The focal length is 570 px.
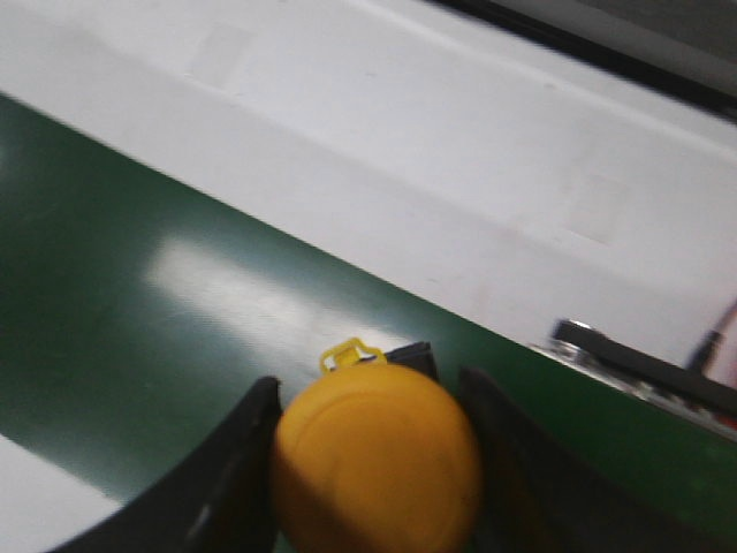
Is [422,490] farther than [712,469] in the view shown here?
No

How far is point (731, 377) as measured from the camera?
0.312 metres

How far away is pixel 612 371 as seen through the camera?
278 millimetres

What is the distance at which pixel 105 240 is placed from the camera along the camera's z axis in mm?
296

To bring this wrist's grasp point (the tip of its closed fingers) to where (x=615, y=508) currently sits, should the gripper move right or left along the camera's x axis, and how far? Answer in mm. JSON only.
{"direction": "right", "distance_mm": 27}

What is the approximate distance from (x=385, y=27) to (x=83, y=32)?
215 millimetres

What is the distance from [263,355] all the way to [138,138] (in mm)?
196

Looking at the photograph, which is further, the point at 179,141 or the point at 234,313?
the point at 179,141

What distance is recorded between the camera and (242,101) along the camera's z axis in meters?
0.385

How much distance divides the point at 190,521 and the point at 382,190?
30.5 cm

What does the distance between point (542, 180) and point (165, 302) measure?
233 millimetres

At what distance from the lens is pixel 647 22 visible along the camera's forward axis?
0.303 meters

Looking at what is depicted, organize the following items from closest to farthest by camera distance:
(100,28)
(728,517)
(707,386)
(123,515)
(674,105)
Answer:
(123,515)
(728,517)
(707,386)
(674,105)
(100,28)

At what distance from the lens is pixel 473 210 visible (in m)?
0.354

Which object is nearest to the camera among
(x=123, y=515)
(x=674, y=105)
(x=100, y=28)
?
(x=123, y=515)

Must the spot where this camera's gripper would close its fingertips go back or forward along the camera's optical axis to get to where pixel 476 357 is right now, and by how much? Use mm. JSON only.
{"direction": "forward", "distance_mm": 148}

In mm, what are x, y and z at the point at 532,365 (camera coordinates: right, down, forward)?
(77, 47, 261)

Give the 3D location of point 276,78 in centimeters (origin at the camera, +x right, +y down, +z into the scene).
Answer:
(-6.0, -12.5, 38.7)

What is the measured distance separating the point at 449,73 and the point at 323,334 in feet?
0.677

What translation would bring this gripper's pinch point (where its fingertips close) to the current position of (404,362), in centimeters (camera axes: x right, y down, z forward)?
(0.6, -0.9, 1.2)

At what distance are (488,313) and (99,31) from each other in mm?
333

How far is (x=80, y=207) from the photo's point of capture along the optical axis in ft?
0.990

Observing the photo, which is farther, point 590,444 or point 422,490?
point 590,444

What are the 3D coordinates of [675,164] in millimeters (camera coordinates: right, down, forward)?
(190, -61, 351)

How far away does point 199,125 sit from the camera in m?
0.382

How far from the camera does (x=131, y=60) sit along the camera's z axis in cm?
39.8

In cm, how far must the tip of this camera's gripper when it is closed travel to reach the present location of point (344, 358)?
15.3
